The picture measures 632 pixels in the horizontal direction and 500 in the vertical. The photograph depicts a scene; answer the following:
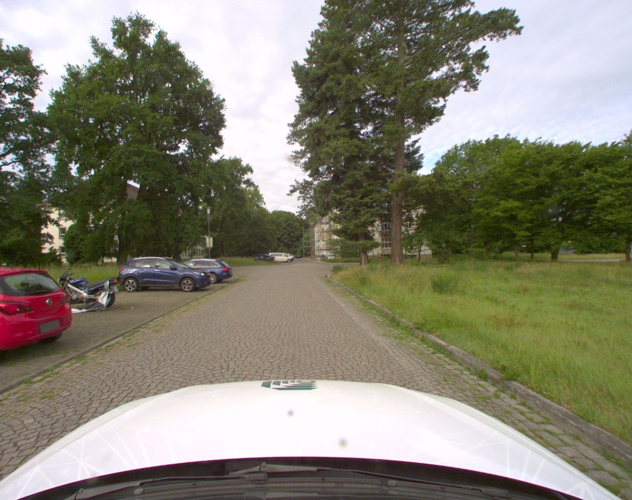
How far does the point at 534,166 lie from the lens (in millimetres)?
31643

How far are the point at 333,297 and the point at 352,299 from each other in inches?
29.0

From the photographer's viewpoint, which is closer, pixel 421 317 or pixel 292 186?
pixel 421 317

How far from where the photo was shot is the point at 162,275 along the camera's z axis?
14.6 meters

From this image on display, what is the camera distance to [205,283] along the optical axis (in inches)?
592

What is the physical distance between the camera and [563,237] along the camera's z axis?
3121 centimetres

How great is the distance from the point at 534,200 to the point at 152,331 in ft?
115

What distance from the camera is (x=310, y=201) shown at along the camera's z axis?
102ft

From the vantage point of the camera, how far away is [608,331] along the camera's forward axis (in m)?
6.42

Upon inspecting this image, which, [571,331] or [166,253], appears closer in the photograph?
[571,331]

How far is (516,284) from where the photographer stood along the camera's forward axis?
13.6 meters

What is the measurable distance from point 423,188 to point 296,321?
15.4 m

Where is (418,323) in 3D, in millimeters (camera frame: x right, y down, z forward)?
(2017, 1460, 6966)

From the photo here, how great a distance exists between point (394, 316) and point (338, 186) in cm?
2164

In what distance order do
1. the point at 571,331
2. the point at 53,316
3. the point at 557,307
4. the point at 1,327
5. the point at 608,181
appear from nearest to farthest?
1. the point at 1,327
2. the point at 53,316
3. the point at 571,331
4. the point at 557,307
5. the point at 608,181

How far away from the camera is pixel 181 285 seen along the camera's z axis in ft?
48.0

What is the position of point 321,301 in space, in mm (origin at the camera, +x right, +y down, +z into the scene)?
(105, 1716, 11314)

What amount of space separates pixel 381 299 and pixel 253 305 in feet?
12.7

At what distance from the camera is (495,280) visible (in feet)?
49.5

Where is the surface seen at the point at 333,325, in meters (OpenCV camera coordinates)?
(0.35, 1.64, 7.43)

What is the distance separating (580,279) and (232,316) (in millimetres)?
14674

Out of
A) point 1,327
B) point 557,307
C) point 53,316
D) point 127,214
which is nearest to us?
point 1,327

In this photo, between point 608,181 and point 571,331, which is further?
point 608,181
